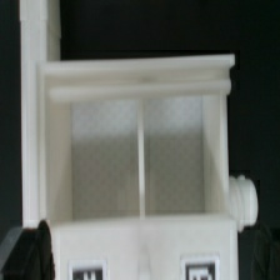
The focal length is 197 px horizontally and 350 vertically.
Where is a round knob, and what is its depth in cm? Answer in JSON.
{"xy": [241, 198], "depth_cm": 15.2}
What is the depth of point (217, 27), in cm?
19.2
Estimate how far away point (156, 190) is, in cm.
18.9
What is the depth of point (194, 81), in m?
0.141
